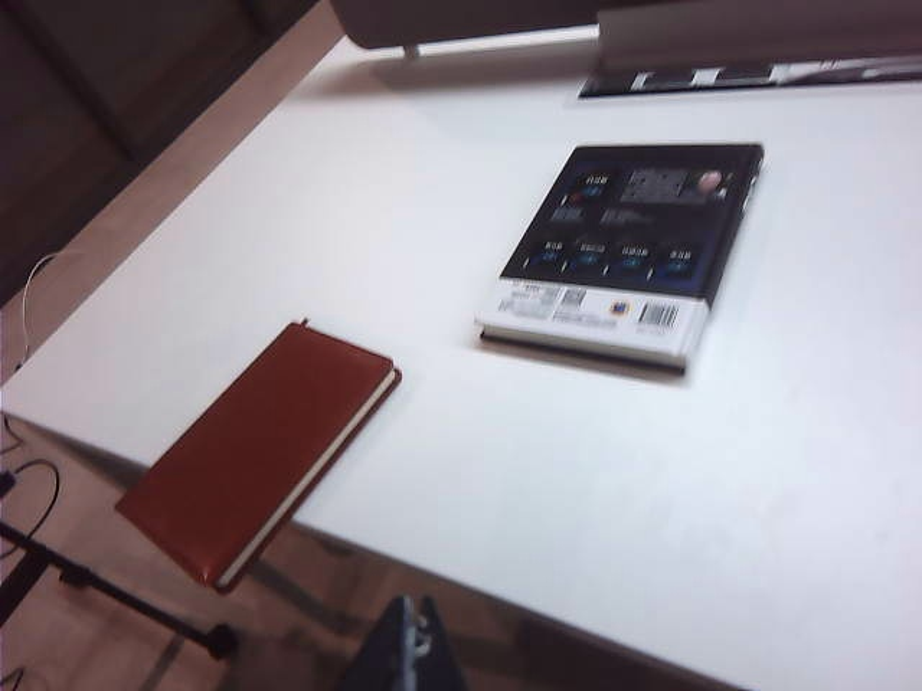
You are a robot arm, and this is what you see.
- So how long's the red book at [260, 448]?
A. 311 millimetres B. 215 millimetres C. 450 millimetres D. 148 millimetres
- B
- depth of the black book at [627, 245]
A. 547 millimetres B. 338 millimetres C. 129 millimetres D. 209 millimetres
- A
- Find the depth of the red book at [260, 448].
A. 301 millimetres B. 532 millimetres
- B
